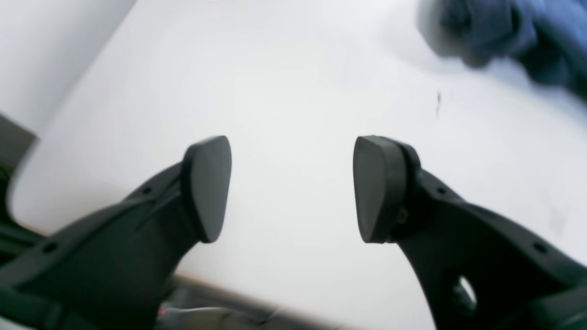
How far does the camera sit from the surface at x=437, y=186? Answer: 7.9 cm
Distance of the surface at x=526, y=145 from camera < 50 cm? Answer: yes
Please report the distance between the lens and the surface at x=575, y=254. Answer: 16.4 cm
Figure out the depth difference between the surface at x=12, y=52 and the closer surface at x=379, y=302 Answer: 28.9 cm
